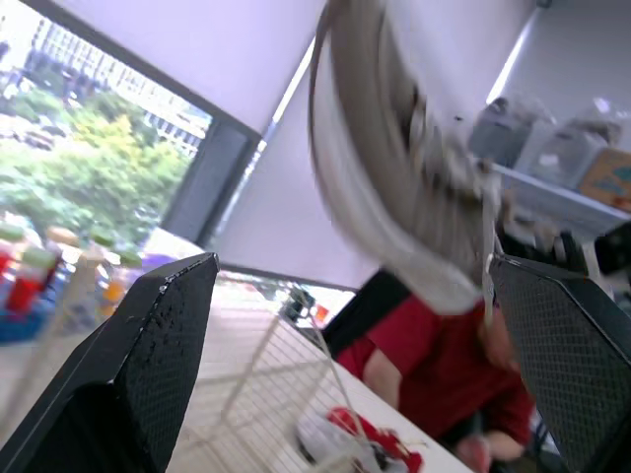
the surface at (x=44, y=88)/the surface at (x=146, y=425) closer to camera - the surface at (x=146, y=425)
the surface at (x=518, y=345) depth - 0.091 meters
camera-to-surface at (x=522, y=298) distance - 0.089 meters
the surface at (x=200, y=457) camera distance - 0.420 meters
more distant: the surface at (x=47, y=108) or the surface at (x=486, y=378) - the surface at (x=486, y=378)
